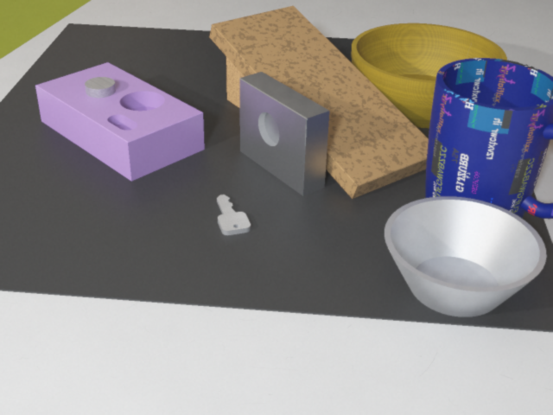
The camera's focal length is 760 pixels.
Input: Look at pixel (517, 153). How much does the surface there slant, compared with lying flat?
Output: Approximately 88 degrees.
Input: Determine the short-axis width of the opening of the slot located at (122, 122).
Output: Approximately 0.014 meters.
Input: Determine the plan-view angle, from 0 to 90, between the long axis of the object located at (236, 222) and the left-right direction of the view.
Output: Approximately 73 degrees.
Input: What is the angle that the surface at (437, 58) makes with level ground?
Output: Approximately 66 degrees.
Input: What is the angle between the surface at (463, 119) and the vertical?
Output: Approximately 0 degrees.
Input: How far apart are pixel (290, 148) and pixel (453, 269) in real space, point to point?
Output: Approximately 0.140 meters.
